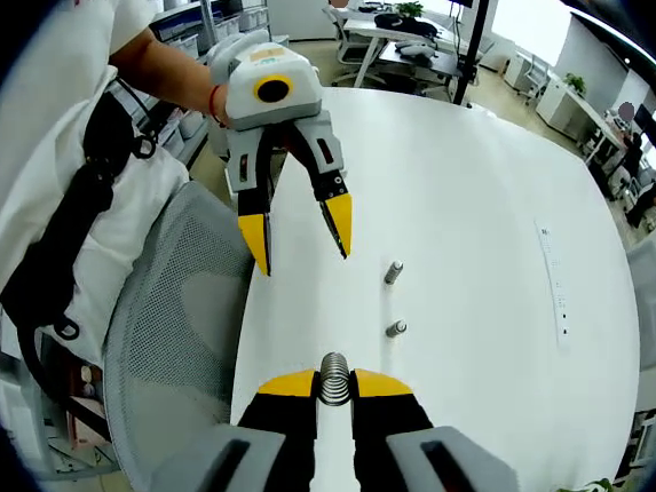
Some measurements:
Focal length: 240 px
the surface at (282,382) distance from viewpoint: 3.3 inches.
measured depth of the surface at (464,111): 23.4 inches.
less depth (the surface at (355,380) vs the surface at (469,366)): The surface at (355,380).
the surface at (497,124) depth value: 22.7 inches.
